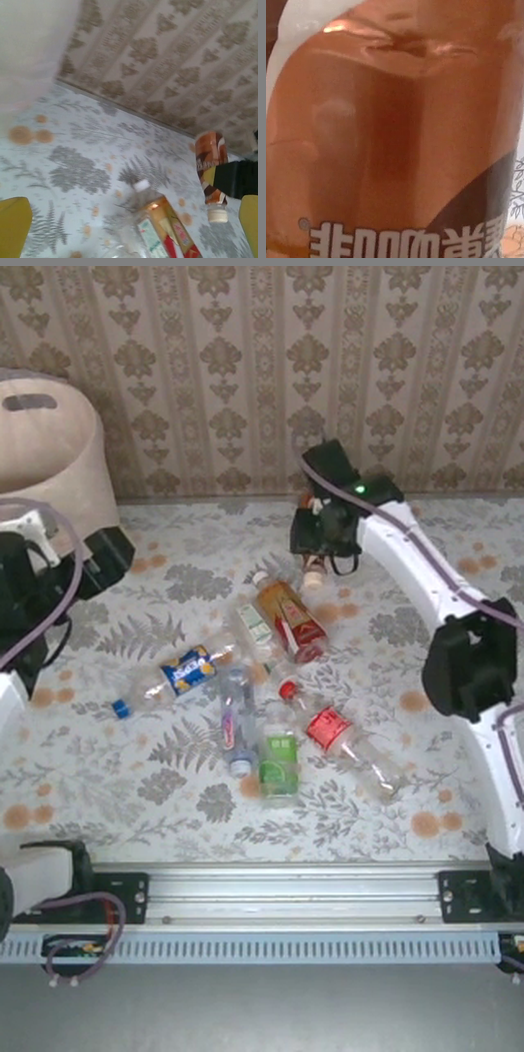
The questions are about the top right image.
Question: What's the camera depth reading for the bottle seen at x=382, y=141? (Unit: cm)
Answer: 5.1 centimetres

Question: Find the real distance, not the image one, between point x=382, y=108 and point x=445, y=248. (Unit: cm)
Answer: 2.1 centimetres

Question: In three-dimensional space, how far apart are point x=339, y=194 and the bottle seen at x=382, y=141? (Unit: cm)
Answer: 1.0 centimetres

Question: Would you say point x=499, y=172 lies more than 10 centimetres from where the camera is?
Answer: No

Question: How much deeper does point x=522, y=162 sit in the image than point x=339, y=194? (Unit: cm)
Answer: 16.4 centimetres

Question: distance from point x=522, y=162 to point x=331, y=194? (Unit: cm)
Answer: 18.2 centimetres

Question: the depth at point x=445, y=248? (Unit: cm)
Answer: 5.3 centimetres

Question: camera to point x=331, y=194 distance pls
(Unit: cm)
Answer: 5.2 centimetres

